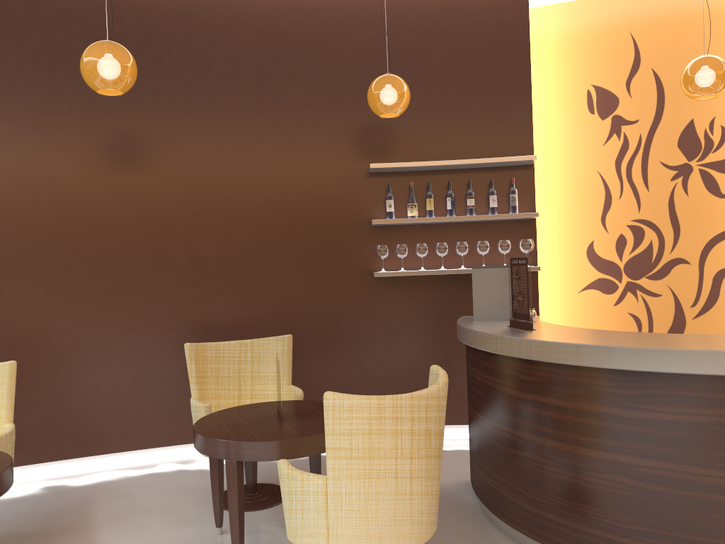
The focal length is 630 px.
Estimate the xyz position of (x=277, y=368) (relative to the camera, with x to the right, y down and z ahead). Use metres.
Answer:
(-0.46, 0.52, 3.39)

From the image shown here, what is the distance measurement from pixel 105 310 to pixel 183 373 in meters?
0.77

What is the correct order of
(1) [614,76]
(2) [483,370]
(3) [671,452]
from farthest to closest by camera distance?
(1) [614,76]
(2) [483,370]
(3) [671,452]

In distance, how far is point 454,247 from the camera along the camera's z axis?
16.7ft

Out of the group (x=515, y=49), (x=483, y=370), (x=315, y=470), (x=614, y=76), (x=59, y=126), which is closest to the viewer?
(x=483, y=370)

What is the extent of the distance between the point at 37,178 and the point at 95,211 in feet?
1.48

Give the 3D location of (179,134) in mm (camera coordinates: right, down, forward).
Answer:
(-1452, -1087, 4981)

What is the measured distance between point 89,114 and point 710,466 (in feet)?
15.1

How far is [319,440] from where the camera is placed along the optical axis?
302 centimetres

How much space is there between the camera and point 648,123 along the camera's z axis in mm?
5523

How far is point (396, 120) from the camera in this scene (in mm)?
5241

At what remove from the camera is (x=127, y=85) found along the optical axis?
3490mm

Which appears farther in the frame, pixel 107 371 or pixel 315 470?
pixel 107 371

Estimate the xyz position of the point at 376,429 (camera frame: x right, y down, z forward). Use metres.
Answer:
(0.05, 0.59, 2.37)

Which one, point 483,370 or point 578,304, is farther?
point 578,304

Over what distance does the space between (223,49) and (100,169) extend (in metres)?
1.37

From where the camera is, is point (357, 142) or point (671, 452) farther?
point (357, 142)

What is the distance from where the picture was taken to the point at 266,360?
14.4 feet

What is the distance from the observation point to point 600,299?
5.71 metres

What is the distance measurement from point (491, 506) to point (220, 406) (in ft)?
6.21

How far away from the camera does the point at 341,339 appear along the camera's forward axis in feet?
17.2

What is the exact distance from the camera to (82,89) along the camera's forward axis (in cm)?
476

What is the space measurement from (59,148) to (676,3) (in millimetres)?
5213
